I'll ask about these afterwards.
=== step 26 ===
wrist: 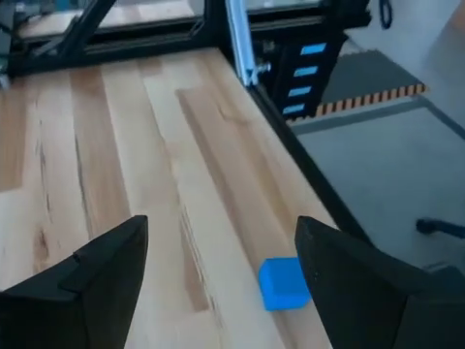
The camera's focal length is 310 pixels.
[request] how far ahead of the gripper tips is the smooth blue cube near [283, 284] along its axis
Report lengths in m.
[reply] 0.093
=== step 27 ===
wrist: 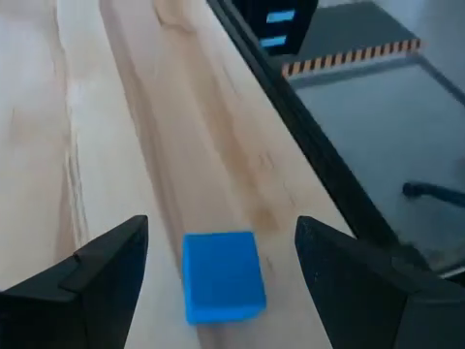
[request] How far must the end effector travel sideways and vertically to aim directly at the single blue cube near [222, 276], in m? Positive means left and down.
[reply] (0.001, 0.021)
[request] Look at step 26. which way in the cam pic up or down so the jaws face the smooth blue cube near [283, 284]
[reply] down
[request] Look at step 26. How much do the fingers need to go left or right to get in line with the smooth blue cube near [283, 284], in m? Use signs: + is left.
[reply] -0.052
